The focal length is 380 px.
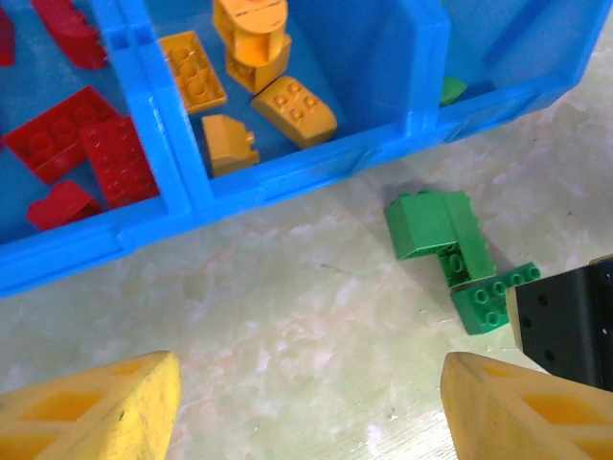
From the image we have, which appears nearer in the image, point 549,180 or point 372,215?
point 372,215

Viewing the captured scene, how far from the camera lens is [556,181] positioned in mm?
326

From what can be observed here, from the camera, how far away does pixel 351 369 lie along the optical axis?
24.8cm

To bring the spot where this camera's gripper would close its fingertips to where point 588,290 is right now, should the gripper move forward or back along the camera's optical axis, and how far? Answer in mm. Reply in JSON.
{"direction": "forward", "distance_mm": 69}

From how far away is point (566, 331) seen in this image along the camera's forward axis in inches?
6.81

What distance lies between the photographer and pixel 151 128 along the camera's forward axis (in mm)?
171

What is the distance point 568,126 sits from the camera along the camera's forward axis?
349 millimetres

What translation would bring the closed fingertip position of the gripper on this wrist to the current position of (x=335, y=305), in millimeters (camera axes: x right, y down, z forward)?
(19, 22, 165)

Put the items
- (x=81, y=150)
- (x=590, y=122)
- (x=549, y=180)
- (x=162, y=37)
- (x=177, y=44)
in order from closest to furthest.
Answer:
1. (x=81, y=150)
2. (x=177, y=44)
3. (x=162, y=37)
4. (x=549, y=180)
5. (x=590, y=122)

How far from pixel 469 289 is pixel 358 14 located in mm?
200

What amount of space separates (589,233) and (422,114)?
0.645ft

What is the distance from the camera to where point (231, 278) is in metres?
0.25

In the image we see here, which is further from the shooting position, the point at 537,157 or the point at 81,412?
the point at 537,157

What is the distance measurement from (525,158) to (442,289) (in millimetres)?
151

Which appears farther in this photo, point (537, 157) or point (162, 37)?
point (537, 157)

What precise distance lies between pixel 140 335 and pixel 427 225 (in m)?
0.20

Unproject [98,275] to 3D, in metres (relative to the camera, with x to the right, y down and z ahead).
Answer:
(-0.134, 0.030, 0.241)

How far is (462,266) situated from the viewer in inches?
10.31

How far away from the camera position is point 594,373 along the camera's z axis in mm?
166

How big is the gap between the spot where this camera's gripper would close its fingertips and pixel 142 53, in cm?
15.1

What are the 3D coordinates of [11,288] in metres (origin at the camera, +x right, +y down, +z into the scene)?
(-0.162, 0.033, 0.205)

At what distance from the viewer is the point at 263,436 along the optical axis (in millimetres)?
227

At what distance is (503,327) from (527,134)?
0.18 metres

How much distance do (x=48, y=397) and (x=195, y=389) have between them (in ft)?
0.58

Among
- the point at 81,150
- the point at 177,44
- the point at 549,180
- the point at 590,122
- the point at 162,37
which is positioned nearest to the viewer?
the point at 81,150

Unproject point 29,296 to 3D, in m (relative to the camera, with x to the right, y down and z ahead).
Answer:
(-0.171, 0.041, 0.230)

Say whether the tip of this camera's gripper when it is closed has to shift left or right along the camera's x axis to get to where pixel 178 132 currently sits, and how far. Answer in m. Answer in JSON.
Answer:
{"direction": "left", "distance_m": 0.062}
